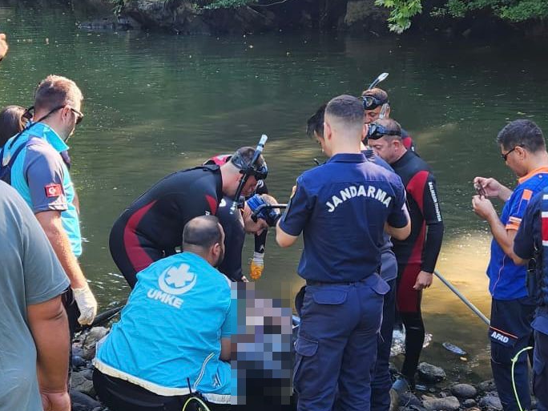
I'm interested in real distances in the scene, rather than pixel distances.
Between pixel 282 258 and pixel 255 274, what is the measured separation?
3.33 m

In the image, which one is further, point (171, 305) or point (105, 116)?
point (105, 116)

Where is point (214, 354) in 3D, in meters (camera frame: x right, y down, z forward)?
(-0.31, 0.79, 4.72)

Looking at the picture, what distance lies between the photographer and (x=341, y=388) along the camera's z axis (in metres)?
4.69

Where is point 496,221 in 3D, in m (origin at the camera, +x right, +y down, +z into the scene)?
(1.29, 0.09, 5.22)

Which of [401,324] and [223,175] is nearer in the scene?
[223,175]

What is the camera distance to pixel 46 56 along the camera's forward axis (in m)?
21.4

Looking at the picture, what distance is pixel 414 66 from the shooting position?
19635mm

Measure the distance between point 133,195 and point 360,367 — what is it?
6.38 m

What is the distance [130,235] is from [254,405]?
125 cm

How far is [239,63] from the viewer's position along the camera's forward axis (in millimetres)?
20539

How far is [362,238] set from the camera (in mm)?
4459

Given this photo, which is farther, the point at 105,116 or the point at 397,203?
the point at 105,116

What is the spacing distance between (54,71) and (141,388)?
15.9m

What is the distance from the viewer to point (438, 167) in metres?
12.0

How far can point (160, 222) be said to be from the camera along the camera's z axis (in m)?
5.25

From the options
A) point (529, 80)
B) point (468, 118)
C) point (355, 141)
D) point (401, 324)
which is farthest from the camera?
point (529, 80)

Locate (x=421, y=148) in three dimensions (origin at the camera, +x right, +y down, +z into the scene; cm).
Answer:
(209, -81, 1287)

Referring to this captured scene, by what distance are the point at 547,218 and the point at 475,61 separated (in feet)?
53.3

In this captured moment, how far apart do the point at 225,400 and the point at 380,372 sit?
1021mm

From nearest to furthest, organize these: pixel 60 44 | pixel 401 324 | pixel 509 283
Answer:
1. pixel 509 283
2. pixel 401 324
3. pixel 60 44

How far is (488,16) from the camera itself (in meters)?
23.3

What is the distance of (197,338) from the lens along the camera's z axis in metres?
4.64
